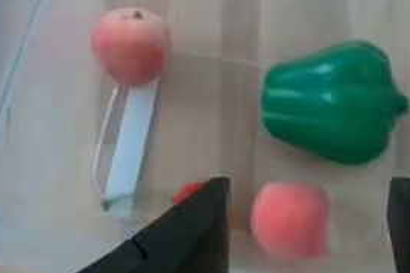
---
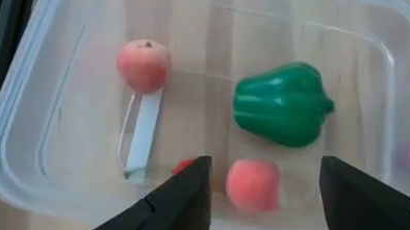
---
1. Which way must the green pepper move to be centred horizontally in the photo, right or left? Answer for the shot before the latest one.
left
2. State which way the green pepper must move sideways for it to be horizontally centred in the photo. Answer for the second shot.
left
